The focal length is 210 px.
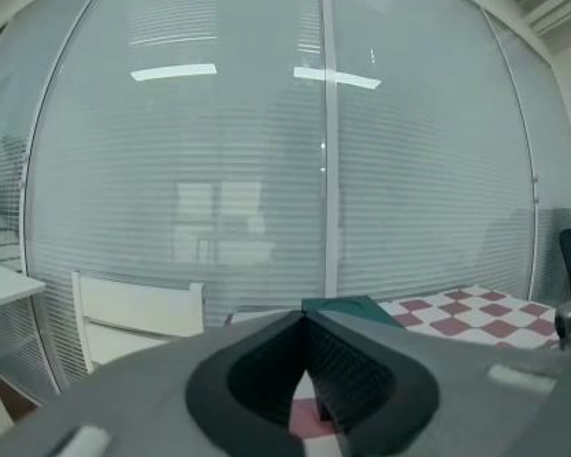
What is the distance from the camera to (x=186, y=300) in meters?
0.387

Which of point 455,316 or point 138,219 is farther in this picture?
point 138,219

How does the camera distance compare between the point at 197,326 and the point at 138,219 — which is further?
the point at 138,219

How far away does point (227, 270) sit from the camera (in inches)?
20.06

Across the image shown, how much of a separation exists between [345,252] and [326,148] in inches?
10.97

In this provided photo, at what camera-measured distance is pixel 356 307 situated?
1.200 feet

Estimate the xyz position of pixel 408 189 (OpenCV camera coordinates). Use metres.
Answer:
(0.357, -0.109, 0.532)

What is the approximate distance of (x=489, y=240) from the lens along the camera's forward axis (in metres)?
0.568

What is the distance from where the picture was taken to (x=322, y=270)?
0.525 metres

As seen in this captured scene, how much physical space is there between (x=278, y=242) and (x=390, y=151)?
16.06 inches

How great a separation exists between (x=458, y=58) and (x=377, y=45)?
418 millimetres

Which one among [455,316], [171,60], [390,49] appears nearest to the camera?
[455,316]

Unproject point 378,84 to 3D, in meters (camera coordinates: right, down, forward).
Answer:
(0.282, -0.439, 0.504)

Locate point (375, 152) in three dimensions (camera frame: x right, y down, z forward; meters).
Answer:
(0.251, -0.210, 0.518)

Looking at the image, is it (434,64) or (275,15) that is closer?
(275,15)

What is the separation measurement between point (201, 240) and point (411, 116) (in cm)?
70.5

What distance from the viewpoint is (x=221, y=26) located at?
0.455 m

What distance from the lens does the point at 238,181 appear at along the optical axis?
0.497m

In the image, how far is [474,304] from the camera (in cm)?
42.3

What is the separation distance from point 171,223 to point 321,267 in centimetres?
39.4

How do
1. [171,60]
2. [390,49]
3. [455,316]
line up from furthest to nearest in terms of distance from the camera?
1. [390,49]
2. [171,60]
3. [455,316]

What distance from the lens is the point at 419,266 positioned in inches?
21.70

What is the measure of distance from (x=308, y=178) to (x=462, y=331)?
49.4 cm
